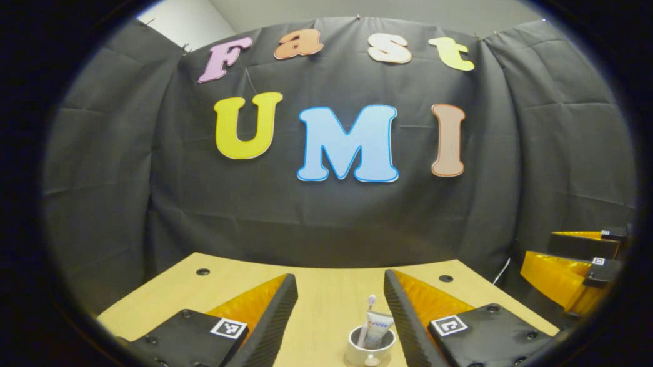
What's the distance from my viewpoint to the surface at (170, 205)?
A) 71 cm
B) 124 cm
A
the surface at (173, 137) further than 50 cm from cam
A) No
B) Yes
B
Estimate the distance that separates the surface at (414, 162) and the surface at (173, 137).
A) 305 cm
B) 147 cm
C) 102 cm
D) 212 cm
C
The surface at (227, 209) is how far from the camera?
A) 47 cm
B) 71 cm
B
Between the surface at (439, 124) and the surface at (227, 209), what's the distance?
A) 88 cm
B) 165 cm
A
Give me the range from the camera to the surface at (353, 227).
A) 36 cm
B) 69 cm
B
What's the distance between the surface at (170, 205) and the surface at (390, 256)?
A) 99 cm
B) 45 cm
A
